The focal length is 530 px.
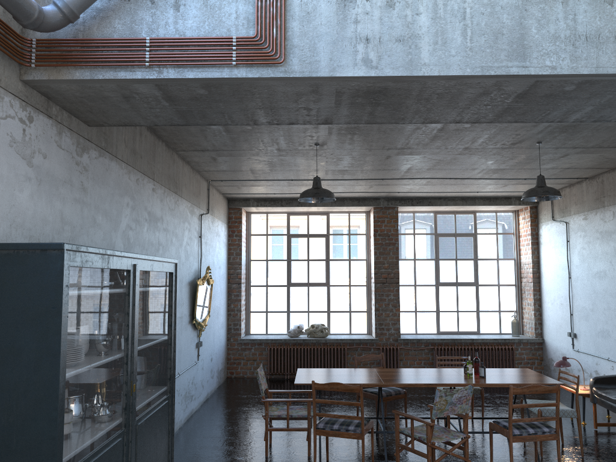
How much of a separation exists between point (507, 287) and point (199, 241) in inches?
291

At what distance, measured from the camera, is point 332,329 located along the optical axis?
1237 centimetres

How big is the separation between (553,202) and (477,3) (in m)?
8.40

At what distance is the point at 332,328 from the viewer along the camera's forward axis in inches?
487

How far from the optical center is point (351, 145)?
7.18 m

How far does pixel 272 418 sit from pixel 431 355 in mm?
5589

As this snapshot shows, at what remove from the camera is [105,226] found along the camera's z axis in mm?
4985

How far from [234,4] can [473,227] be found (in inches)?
396

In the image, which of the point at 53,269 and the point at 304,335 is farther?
the point at 304,335

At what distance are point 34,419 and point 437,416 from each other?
12.6 ft

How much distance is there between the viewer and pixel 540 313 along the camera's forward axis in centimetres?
1155

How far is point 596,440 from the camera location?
6.96 metres

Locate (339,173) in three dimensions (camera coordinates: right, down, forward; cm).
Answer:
(54, -98, 908)

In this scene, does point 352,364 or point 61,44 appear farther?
point 352,364

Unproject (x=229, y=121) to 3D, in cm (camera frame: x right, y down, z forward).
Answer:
(-66, -92, 449)

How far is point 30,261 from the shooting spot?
9.52 feet

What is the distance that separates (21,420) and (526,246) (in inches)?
440

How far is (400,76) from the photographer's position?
351cm

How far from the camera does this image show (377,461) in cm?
615

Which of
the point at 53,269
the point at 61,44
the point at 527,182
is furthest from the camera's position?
the point at 527,182

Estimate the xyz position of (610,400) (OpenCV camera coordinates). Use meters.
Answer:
(3.93, 2.21, 6.94)

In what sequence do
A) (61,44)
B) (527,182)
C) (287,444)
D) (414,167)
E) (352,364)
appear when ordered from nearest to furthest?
(61,44)
(287,444)
(414,167)
(527,182)
(352,364)

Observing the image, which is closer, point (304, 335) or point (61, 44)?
point (61, 44)
